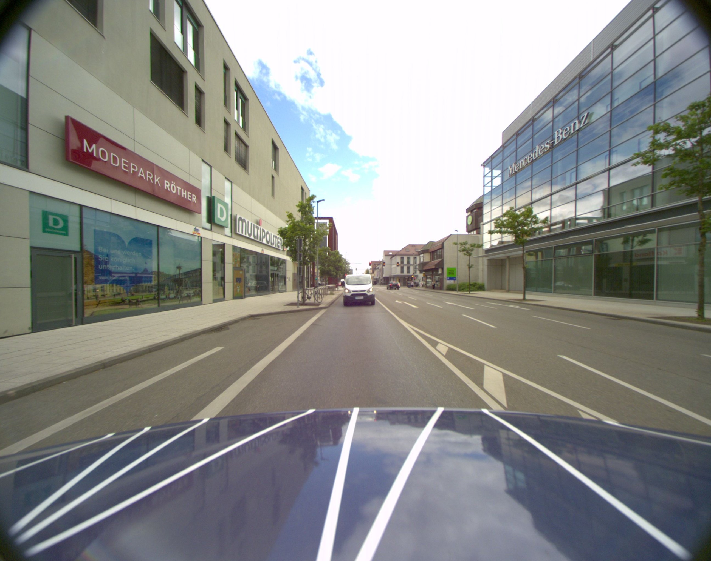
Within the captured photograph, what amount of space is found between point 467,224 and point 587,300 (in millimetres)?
30376

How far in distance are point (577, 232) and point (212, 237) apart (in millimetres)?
25388

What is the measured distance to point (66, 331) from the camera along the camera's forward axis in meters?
7.19

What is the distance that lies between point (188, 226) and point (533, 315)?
1722 centimetres

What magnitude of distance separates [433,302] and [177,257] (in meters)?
15.4

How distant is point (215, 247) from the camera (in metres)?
15.0

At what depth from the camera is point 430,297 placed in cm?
2246

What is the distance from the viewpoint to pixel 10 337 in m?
6.04

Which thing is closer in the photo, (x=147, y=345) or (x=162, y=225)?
(x=147, y=345)

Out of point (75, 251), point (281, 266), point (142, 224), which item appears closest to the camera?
point (75, 251)

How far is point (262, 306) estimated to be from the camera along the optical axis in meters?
14.2

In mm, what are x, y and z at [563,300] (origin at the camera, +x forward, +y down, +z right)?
(17972, 1211, 14828)

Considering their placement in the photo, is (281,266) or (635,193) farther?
(281,266)

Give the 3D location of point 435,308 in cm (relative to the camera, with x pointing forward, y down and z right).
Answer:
(1397, 141, 438)

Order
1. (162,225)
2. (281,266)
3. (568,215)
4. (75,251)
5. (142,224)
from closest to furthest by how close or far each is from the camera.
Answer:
(75,251) → (142,224) → (162,225) → (568,215) → (281,266)

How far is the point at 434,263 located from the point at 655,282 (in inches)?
1122

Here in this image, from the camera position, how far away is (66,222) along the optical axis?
23.7 ft

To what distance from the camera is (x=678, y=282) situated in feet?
42.4

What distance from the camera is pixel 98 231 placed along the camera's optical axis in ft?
26.8

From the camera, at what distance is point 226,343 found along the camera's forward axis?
22.9 ft

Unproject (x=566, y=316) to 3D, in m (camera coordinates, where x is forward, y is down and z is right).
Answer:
(11.56, 1.53, 9.70)

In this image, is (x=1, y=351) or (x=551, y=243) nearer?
(x=1, y=351)

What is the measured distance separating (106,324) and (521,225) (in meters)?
23.8
